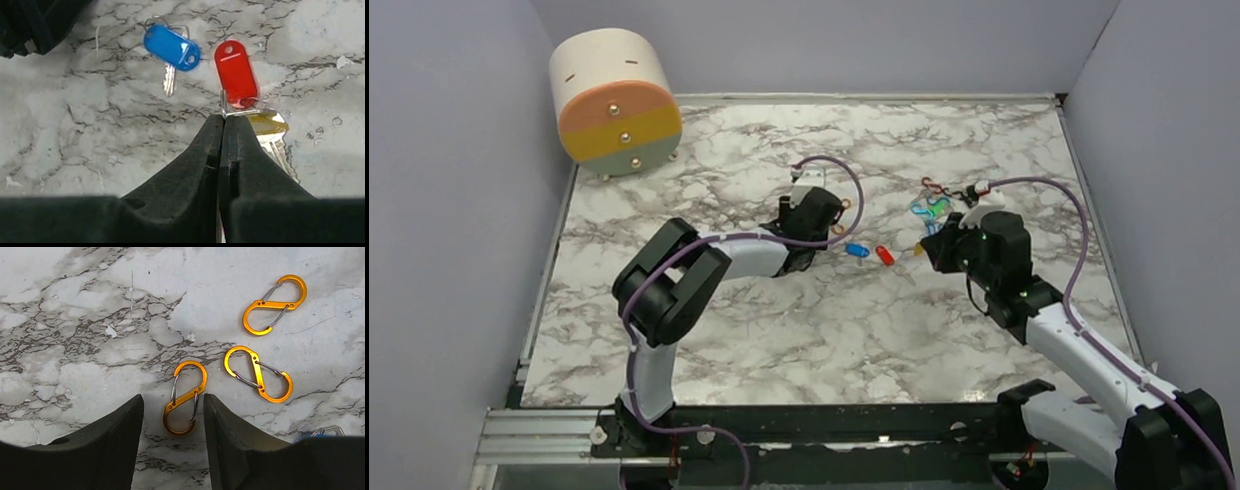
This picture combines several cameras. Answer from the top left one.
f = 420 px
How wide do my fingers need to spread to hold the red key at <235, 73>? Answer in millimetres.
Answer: 23 mm
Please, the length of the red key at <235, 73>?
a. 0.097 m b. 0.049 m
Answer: b
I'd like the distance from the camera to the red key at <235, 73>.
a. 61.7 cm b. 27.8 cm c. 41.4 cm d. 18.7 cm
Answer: b
